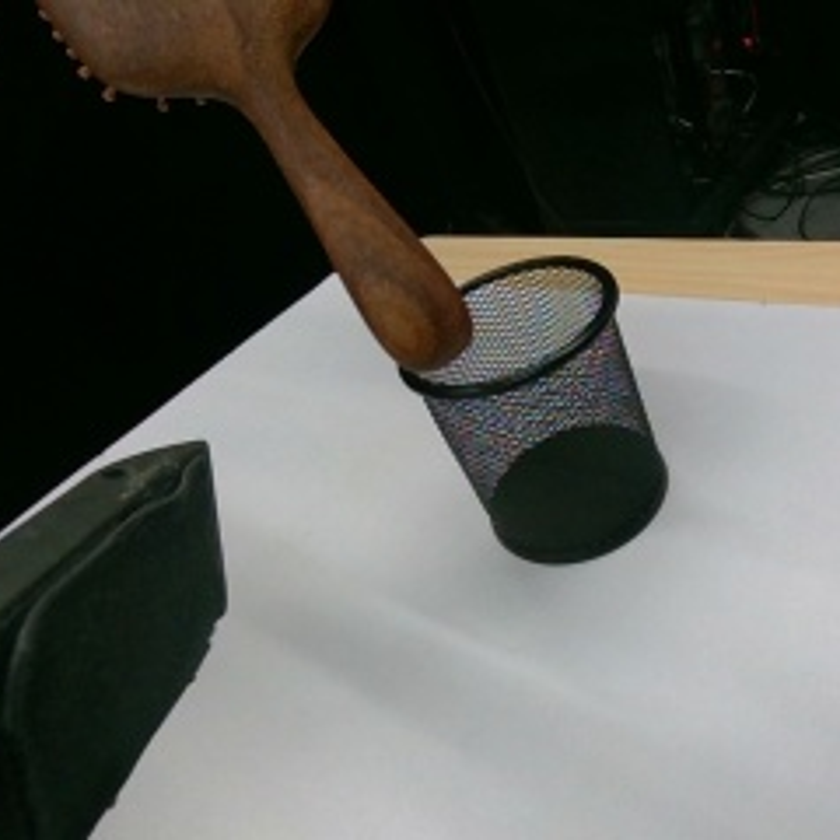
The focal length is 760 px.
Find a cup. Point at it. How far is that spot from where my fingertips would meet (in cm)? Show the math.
Where the fingertips would meet: pixel (580, 463), depth ~ 11.2 cm
Cup: pixel (547, 411), depth ~ 27.2 cm
Forward = object depth - fingertip depth = 27.2 - 11.2 = 16.0 cm
Right of the fingertips ~ 0.1 cm
Down from the fingertips ~ -0.9 cm
Distance = sqrt(forward**2 + right**2 + down**2) = sqrt(16.0**2 + 0.1**2 + (-0.9)**2) = 16.0 cm
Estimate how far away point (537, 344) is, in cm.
33.8
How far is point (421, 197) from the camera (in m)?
1.555
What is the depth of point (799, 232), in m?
1.716
